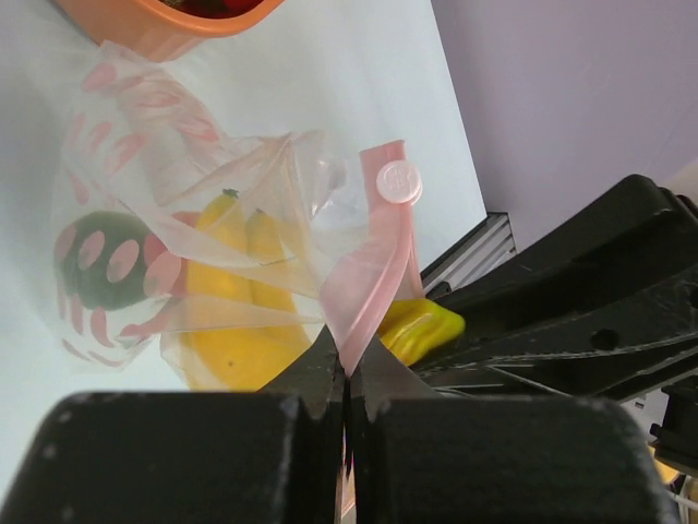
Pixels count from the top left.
Input: Measure how far the spot at (47, 325) and the spot at (663, 224) are from each other. In centimetres, please. Roughly is fine. Return JSON.
Output: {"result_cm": 43}
Input: Who's closer to the camera, the spot at (599, 85) or the spot at (153, 19)? Return JSON.
Output: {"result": "spot at (153, 19)"}
Input: Report the depth value at the spot at (663, 224). In centimetres, please. Roughly is fine. Return JSON.
Output: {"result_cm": 15}
